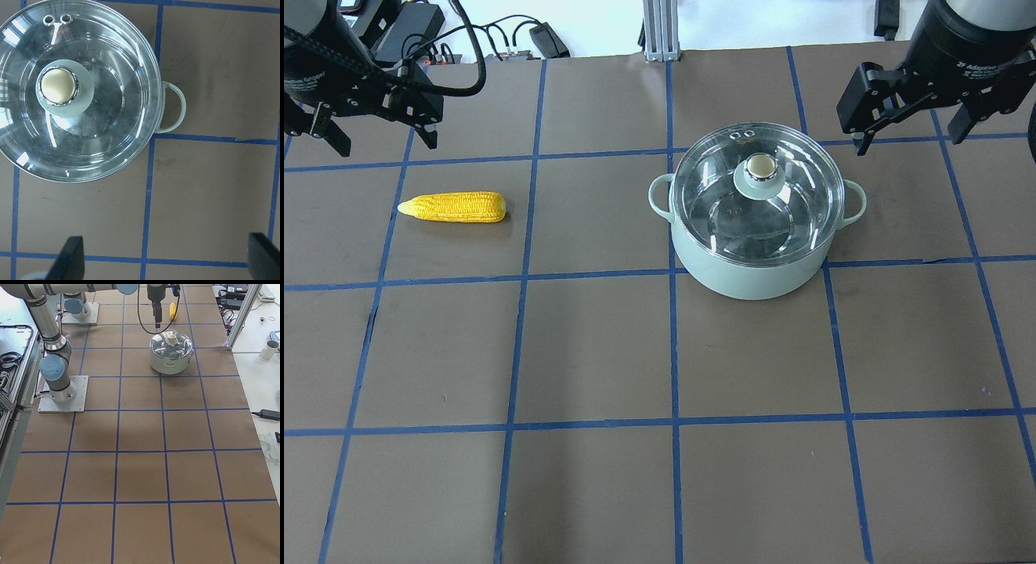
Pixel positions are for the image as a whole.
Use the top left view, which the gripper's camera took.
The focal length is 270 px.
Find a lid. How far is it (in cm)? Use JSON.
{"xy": [113, 116], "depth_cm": 45.0}
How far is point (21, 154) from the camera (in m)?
0.37
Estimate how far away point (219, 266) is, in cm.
51.5
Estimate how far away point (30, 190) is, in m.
0.50
